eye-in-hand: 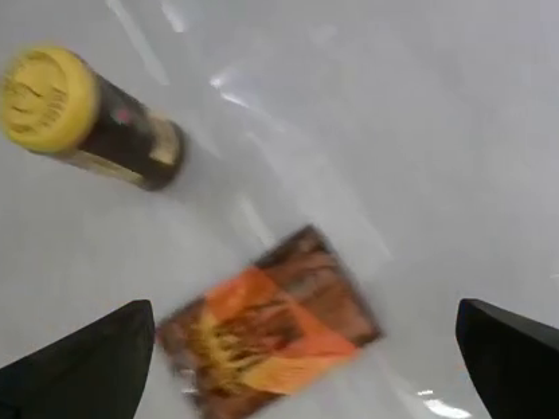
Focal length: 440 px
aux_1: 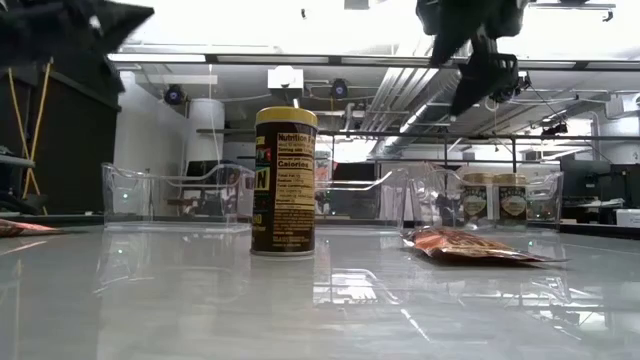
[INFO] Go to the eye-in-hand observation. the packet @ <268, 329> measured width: 3in
